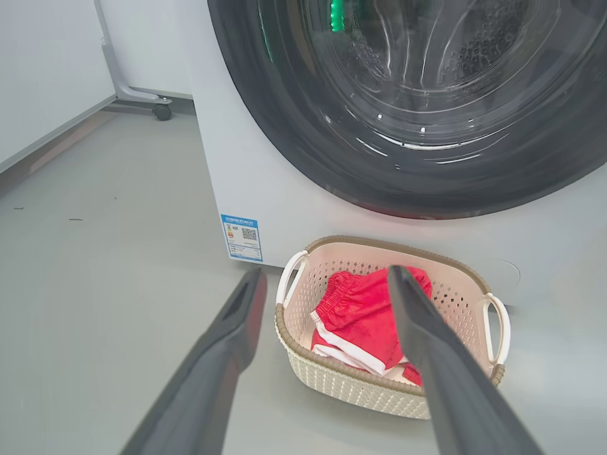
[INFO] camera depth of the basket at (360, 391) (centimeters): 35
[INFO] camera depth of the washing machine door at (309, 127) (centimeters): 37
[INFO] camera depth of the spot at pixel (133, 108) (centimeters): 107
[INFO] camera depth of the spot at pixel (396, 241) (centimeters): 46
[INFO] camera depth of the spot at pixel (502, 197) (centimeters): 35
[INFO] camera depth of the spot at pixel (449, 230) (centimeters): 43
